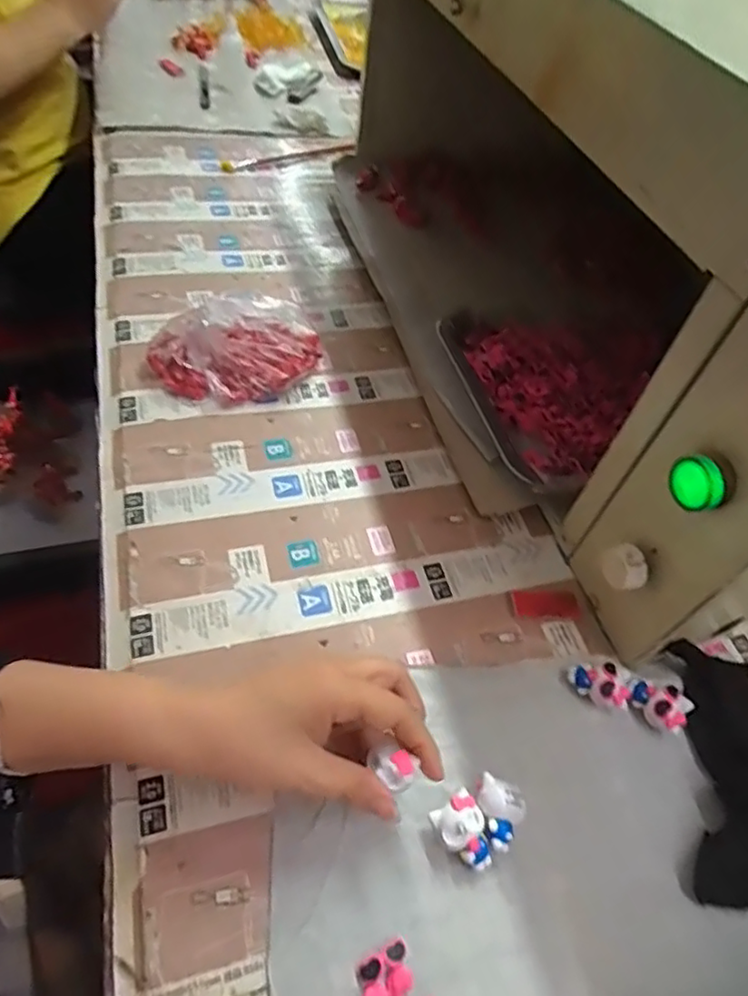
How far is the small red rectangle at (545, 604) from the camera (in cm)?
42.3
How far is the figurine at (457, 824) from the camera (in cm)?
32.3
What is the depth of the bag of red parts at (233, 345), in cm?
50.8
